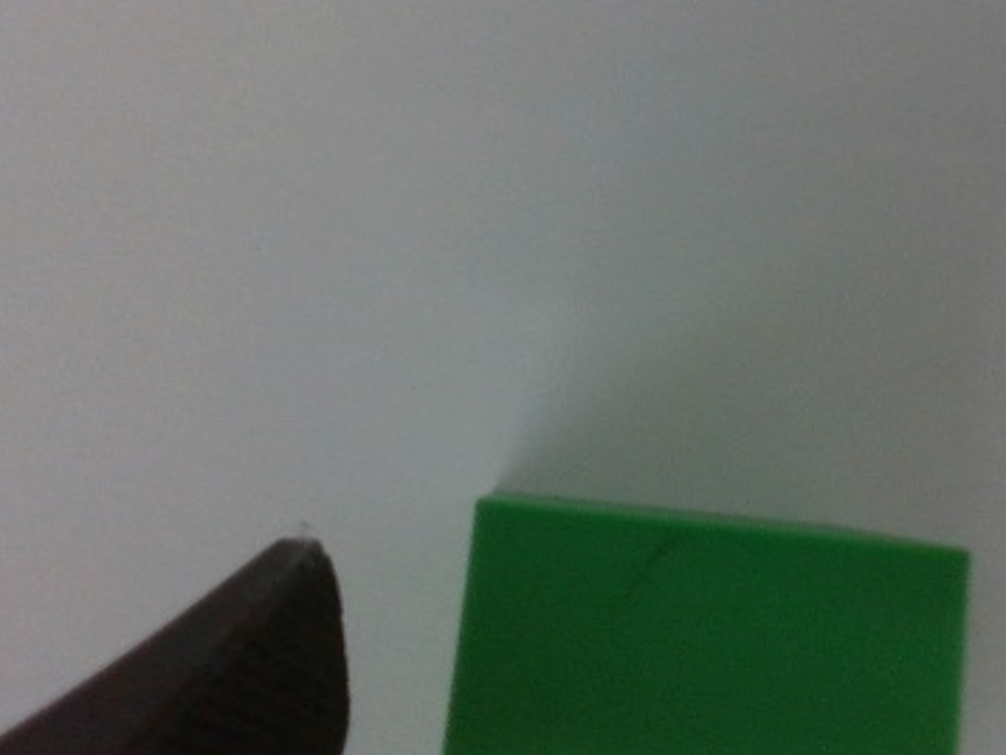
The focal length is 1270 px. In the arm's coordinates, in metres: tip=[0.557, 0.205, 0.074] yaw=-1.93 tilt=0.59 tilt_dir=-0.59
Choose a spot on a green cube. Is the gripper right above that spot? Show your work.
Green cube: at (705, 657)
Spot straight below the gripper: (689, 650)
Offset right in the image ≈ 0.002 m
Offset up in the image ≈ 0.000 m
Image right, in the arm's axes = (cos(yaw), sin(yaw)) = (cos(-1.93), sin(-1.93)) = (-0.352, -0.936)
Image up, in the arm's axes = (-sin(yaw), cos(yaw)) = (0.936, -0.352)
Move = offset right × image right + offset up × image up = 0.002 × (-0.352, -0.936) + 0.000 × (0.936, -0.352) = (-0.001, -0.002) m
Goal = tip + move = (0.557, 0.205) + (-0.001, -0.002) = (0.556, 0.203) m
Distance to move = √((-0.001)² + (-0.002)²) = 0.002 m
Lined up (within 0.02 m)? 0.002 < 0.02, so yes
